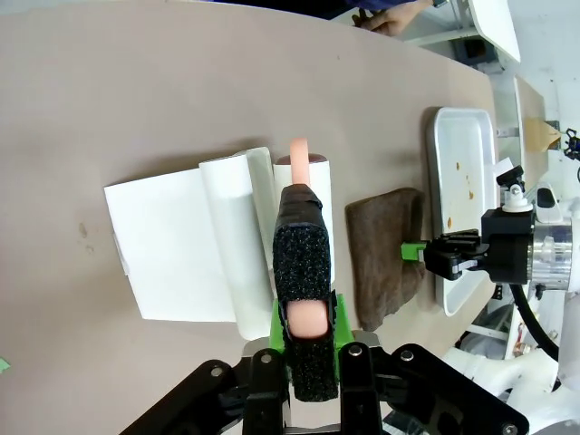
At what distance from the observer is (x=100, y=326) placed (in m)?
0.205

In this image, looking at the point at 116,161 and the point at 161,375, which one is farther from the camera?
the point at 161,375

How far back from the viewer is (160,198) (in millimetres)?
189

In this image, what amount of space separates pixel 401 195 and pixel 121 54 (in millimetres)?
359

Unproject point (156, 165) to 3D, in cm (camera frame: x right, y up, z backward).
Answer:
(-10.3, 5.1, -22.2)

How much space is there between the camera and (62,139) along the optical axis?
6.86 inches

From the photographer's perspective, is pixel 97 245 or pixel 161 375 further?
pixel 161 375

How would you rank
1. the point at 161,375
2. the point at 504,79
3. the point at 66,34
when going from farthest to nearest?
the point at 504,79 → the point at 161,375 → the point at 66,34

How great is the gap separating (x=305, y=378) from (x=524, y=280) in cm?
29.3

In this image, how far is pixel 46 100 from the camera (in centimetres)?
16.1

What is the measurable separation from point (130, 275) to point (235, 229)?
10.5 centimetres

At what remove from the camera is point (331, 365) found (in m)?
0.112

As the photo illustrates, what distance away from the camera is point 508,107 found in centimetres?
276.3

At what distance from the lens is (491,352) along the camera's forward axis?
205.0 centimetres

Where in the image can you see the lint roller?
(307, 173)

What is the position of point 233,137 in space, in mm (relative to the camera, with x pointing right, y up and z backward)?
(-52, 81, -260)

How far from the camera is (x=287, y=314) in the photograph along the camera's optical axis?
0.106 meters

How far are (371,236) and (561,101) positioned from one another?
3.354m
